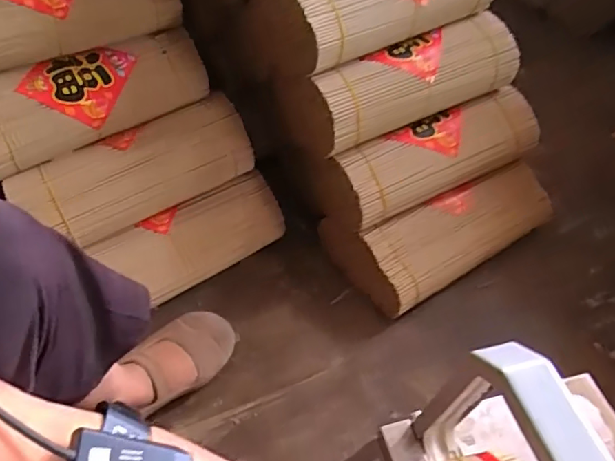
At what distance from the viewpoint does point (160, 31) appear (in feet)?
2.151

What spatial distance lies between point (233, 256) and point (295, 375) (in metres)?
0.178

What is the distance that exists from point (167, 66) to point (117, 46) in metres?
0.071

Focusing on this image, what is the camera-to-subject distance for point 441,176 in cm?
74.8

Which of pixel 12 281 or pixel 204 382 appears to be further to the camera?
pixel 204 382

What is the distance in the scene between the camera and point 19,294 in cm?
29.9

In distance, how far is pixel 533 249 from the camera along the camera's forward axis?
88.7cm

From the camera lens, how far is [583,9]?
121.8 cm

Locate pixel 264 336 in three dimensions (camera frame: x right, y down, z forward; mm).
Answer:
(-63, 145, 747)

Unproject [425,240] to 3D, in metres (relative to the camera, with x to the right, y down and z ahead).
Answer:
(0.160, 0.010, 0.756)

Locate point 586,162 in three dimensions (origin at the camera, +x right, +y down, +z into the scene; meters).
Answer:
(0.487, -0.127, 0.978)

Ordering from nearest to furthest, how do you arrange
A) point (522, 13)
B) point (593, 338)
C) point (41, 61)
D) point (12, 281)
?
point (12, 281) → point (41, 61) → point (593, 338) → point (522, 13)

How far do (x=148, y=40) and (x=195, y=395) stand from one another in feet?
1.548

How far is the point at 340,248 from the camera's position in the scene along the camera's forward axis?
0.776 metres

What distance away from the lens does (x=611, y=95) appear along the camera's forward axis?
118.8cm

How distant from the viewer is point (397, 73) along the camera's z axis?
0.685m

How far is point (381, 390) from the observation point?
717 millimetres

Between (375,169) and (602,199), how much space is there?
456 millimetres

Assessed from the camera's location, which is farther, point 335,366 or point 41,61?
point 335,366

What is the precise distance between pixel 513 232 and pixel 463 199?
8.6 centimetres

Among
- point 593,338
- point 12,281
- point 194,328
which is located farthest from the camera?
point 593,338

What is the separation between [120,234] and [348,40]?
1.261 ft

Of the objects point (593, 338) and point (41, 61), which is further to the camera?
point (593, 338)
